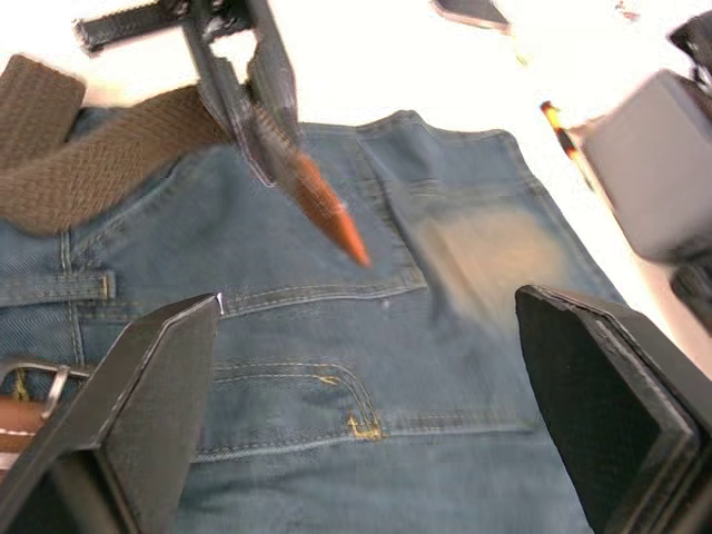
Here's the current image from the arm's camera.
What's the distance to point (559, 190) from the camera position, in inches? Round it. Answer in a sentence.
The camera is separated from point (559, 190) by 19 inches.

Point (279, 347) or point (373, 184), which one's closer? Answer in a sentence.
Looking at point (373, 184) and point (279, 347), the camera sits closer to point (279, 347).

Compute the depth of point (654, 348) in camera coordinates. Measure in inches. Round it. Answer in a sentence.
Point (654, 348) lies at roughly 3 inches from the camera.

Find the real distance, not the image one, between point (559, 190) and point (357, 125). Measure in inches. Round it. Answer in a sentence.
Measured point to point, point (559, 190) and point (357, 125) are 10 inches apart.

